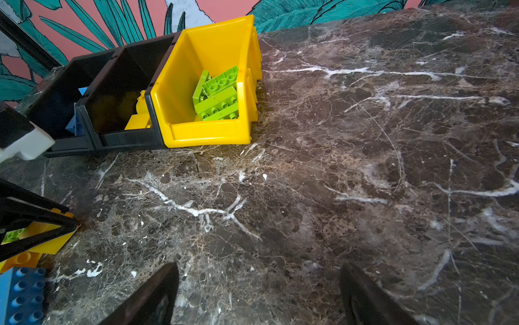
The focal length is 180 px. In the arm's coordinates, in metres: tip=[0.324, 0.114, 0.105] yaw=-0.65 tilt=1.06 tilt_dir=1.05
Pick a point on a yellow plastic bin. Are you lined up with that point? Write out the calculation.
Yellow plastic bin: at (213, 48)
Going straight down, the gripper lands at: (278, 282)
Offset right in the picture: about -0.077 m
Offset up in the picture: about 0.311 m
Picture right, in the arm's axes = (cos(yaw), sin(yaw)) = (cos(-0.65), sin(-0.65)) = (0.796, -0.605)
Picture up, in the arm's axes = (-sin(yaw), cos(yaw)) = (0.605, 0.796)
Move = offset right * picture right + offset up * picture up = -0.077 * (0.796, -0.605) + 0.311 * (0.605, 0.796) = (0.127, 0.294) m
Target = tip + move = (0.324, 0.114) + (0.127, 0.294) = (0.451, 0.408) m
Length of the move = sqrt(0.127^2 + 0.294^2) = 0.320 m
Lined up (within 0.02 m)? 0.320 >= 0.02, so no
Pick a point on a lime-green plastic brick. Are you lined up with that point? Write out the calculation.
Lime-green plastic brick: at (224, 80)
Going straight down, the gripper lands at: (278, 282)
Offset right in the picture: about -0.060 m
Offset up in the picture: about 0.247 m
Picture right, in the arm's axes = (cos(yaw), sin(yaw)) = (cos(-0.65), sin(-0.65)) = (0.796, -0.605)
Picture up, in the arm's axes = (-sin(yaw), cos(yaw)) = (0.605, 0.796)
Move = offset right * picture right + offset up * picture up = -0.060 * (0.796, -0.605) + 0.247 * (0.605, 0.796) = (0.102, 0.233) m
Target = tip + move = (0.324, 0.114) + (0.102, 0.233) = (0.426, 0.347) m
Length of the move = sqrt(0.102^2 + 0.233^2) = 0.254 m
Lined up (within 0.02 m)? 0.254 >= 0.02, so no
